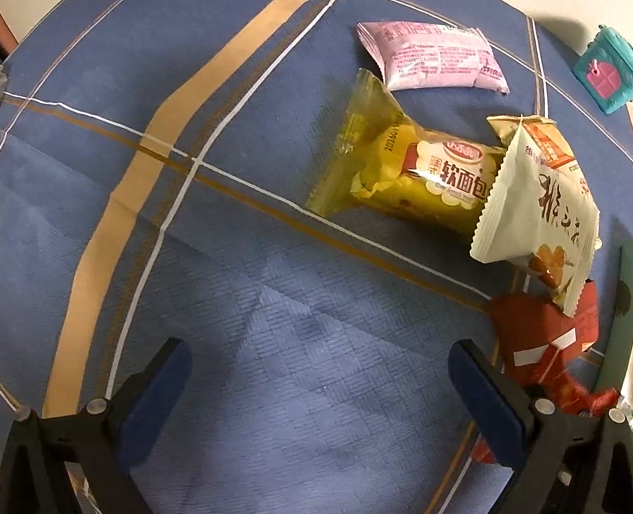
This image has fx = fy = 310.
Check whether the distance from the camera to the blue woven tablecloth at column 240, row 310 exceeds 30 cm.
No.
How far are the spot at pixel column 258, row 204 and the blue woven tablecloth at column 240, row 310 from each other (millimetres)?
54 mm.
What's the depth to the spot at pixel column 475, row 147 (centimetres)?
11.3 cm.
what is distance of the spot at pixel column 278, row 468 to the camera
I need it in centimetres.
12.5 cm.
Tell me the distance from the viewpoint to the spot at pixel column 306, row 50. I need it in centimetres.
17.6 cm.
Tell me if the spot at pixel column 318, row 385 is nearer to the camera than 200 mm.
Yes.
